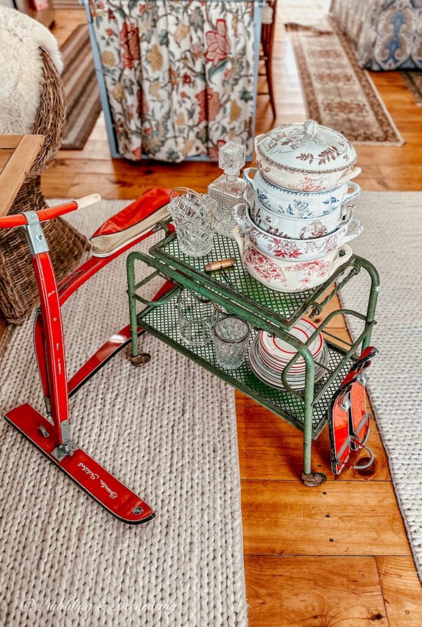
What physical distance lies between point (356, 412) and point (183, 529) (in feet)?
1.70

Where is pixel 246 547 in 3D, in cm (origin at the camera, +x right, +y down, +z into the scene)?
(9, 56, 120)

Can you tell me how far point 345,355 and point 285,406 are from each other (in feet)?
0.76

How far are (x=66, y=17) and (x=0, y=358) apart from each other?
3.87 m

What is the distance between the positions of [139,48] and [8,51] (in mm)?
748

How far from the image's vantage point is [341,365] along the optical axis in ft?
4.21

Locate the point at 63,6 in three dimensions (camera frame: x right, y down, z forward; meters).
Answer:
(-1.34, -2.78, 4.50)

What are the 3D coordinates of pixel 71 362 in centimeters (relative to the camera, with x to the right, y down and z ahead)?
(-45, 16, 160)

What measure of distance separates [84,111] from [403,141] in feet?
6.02

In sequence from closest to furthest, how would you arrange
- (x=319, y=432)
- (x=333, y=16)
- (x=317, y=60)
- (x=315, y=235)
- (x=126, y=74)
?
(x=315, y=235)
(x=319, y=432)
(x=126, y=74)
(x=317, y=60)
(x=333, y=16)

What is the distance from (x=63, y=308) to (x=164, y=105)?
42.4 inches

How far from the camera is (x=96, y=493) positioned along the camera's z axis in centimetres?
124

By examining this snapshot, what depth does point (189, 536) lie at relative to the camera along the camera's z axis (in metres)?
1.20

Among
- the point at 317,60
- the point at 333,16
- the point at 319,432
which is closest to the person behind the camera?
the point at 319,432

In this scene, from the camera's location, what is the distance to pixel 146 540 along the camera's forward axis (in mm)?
1194

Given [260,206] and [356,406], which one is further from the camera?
[356,406]

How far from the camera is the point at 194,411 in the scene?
1.46 metres

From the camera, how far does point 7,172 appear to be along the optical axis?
1.23 m

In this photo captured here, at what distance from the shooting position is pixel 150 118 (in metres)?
2.28

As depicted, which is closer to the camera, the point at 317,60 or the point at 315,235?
the point at 315,235

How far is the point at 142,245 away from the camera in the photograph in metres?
2.01

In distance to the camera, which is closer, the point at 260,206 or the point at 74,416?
the point at 260,206

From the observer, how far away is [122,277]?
189 cm
